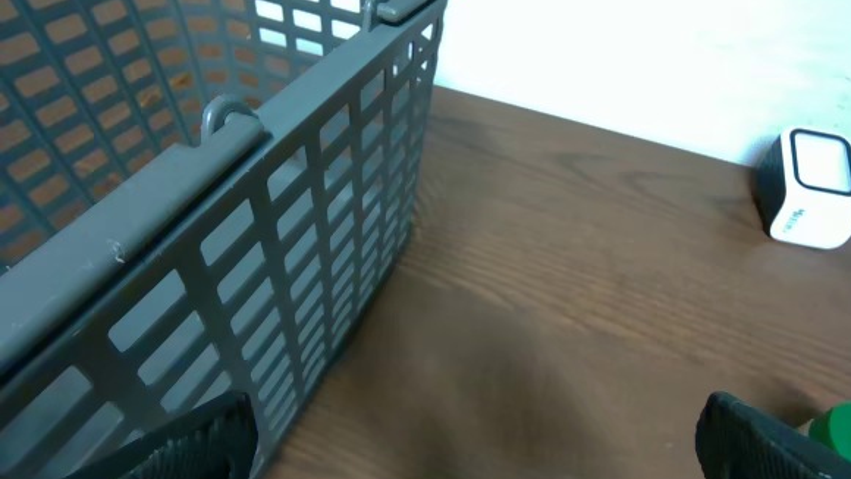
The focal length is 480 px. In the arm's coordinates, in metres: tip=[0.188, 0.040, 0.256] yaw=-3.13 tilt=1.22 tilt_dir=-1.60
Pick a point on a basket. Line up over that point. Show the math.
Basket: pixel (191, 297)
Where the gripper would land: below the image
Gap right in the image ≈ -0.088 m
Gap up in the image ≈ 0.054 m
Image right, in the arm's axes = (cos(yaw), sin(yaw)) = (cos(-3.13), sin(-3.13)) = (-1.000, -0.012)
Image up, in the arm's axes = (-sin(yaw), cos(yaw)) = (0.012, -1.000)
Move = gap right × image right + gap up × image up = -0.088 × (-1.000, -0.012) + 0.054 × (0.012, -1.000) = (0.089, -0.053) m
Goal = tip + move = (0.188, 0.040) + (0.089, -0.053) = (0.277, -0.013) m
Length of the move = √(0.089² + (-0.053)²) = 0.104 m
Lined up before the move (within 0.02 m)? 0.104 ≥ 0.02, so no
